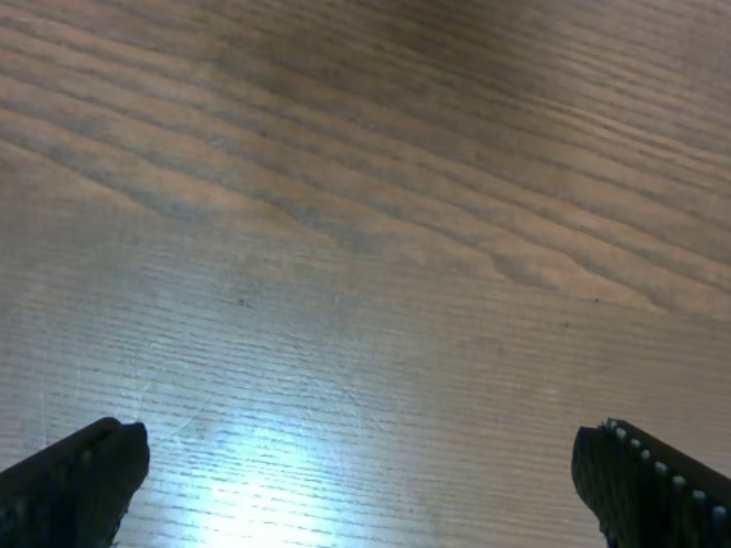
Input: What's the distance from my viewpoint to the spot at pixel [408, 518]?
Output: 260 millimetres
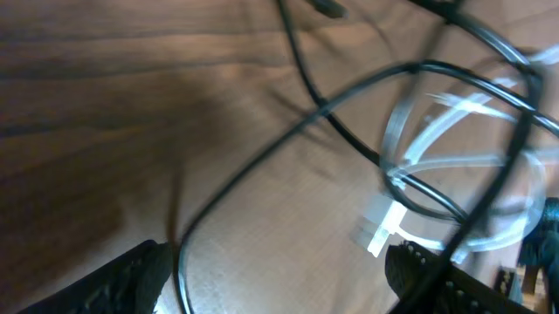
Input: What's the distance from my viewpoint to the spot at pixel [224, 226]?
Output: 137 millimetres
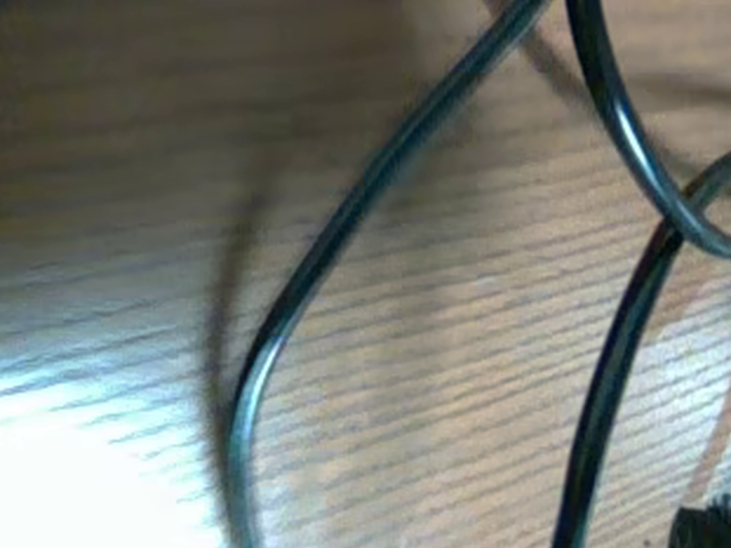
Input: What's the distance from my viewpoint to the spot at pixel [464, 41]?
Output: 124 millimetres
